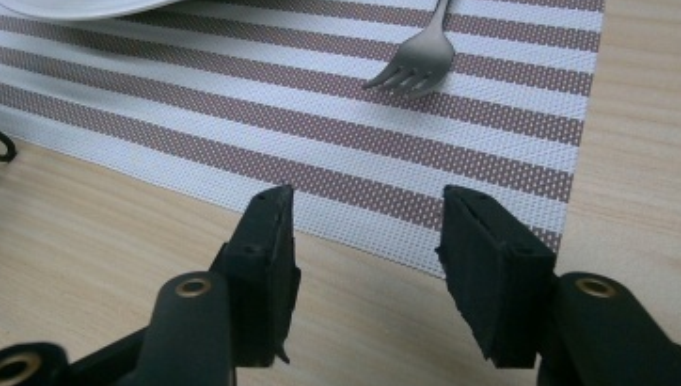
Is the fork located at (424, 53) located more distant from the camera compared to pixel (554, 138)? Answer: Yes.
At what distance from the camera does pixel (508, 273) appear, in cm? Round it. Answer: Roughly 7 cm.
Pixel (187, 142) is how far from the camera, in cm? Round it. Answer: Roughly 17 cm.
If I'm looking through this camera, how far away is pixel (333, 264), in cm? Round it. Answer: Roughly 14 cm.
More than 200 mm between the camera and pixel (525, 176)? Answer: No.
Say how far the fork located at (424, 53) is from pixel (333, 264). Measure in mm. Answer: Roughly 95 mm.
